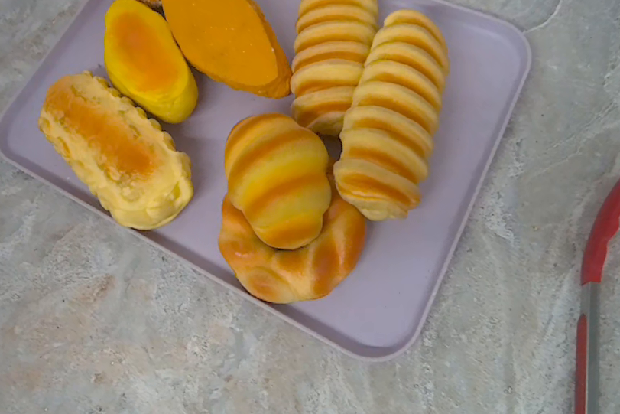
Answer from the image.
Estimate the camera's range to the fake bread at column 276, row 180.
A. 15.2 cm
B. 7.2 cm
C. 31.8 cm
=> C.
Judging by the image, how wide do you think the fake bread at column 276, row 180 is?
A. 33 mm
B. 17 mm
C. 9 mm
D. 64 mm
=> D.
